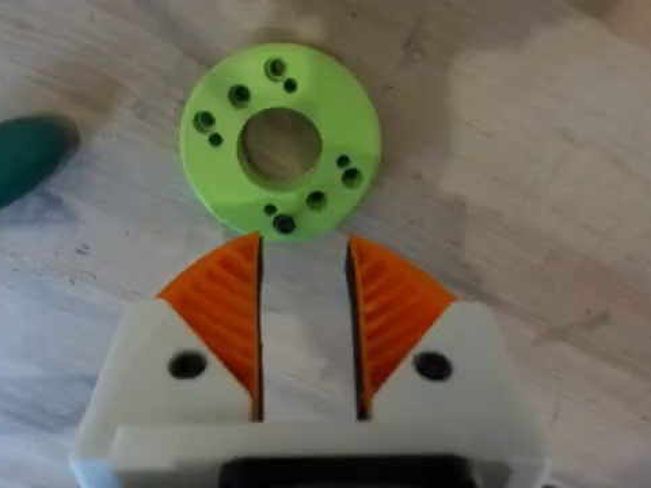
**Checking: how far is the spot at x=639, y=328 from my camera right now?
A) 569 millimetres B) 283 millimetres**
B

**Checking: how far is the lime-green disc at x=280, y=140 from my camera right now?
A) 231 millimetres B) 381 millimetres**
A

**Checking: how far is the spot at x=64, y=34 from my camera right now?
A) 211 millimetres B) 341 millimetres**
A

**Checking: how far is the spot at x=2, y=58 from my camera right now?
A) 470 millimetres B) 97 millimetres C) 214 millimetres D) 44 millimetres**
C

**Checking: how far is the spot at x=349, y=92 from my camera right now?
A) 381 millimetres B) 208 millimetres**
B

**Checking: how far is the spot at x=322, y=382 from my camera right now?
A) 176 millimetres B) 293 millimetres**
B

